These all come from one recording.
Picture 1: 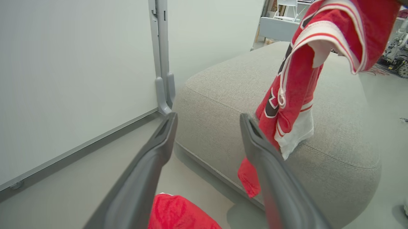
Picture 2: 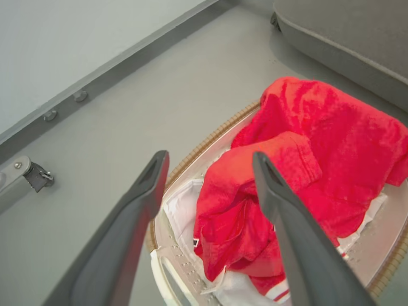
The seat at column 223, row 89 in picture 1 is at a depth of 45 centimetres.
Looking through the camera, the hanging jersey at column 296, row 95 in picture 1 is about 19 centimetres away.
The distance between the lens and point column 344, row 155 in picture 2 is 26 centimetres.
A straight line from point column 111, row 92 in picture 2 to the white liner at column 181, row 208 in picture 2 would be 45 centimetres long.
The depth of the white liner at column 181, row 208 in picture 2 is 31 centimetres.
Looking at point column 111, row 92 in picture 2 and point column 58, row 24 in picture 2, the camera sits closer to point column 58, row 24 in picture 2.
